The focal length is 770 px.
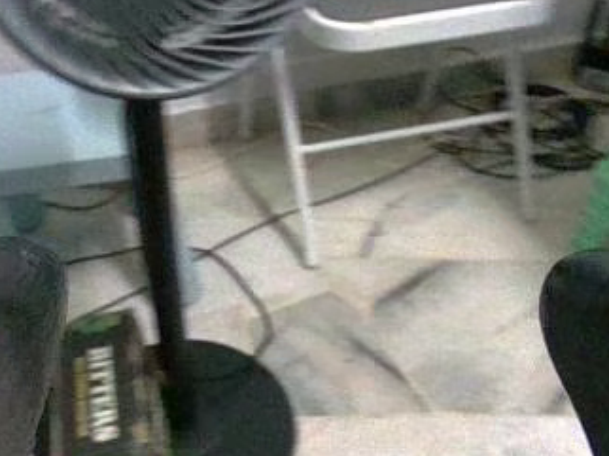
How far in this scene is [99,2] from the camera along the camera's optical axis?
50.9cm

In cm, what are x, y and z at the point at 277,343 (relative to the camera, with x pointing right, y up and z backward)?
(-4.1, -16.4, -108.7)

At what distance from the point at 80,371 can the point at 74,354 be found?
27 mm

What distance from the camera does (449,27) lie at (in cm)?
106.5

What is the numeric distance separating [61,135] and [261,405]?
0.448 metres

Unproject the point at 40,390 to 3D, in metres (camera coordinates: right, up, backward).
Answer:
(-0.032, -0.020, -0.091)

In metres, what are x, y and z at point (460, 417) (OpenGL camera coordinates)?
(0.199, -0.244, -1.000)

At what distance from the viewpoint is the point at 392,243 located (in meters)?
1.266

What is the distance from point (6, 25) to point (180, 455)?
1.967 ft

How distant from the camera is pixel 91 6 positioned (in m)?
0.509

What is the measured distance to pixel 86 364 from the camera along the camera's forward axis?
0.851m

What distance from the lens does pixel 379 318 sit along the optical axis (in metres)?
1.131

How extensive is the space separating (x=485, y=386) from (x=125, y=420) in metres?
0.493

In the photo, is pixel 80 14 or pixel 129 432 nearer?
pixel 80 14

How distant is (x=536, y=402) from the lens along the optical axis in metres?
1.024

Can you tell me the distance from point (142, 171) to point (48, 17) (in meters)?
0.254

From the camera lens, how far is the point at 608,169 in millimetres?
1167

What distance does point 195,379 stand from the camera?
39.79 inches

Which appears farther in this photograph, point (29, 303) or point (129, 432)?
point (129, 432)

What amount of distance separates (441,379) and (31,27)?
0.743m

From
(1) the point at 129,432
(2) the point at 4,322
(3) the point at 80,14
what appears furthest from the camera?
(1) the point at 129,432

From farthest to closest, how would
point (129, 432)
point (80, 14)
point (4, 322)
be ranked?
point (129, 432), point (80, 14), point (4, 322)
